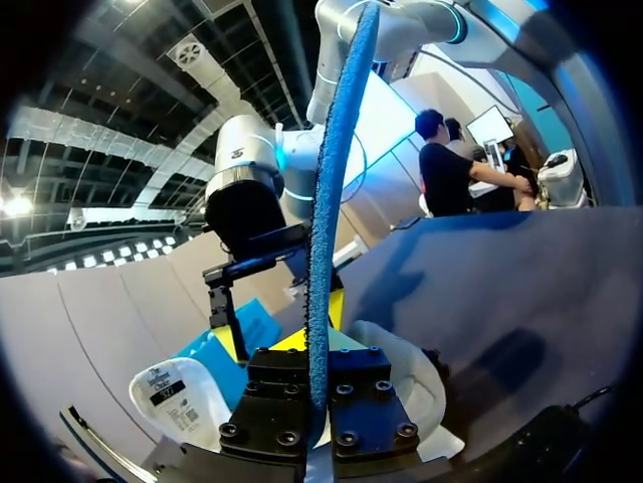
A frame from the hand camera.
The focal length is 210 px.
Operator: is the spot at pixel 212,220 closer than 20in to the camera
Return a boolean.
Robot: True
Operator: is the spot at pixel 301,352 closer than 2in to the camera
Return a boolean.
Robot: False
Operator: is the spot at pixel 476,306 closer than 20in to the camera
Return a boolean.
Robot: True
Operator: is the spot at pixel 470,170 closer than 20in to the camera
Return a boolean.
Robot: False
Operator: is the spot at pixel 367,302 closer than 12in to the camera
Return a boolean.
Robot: False
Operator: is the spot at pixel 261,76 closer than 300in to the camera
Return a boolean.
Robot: True
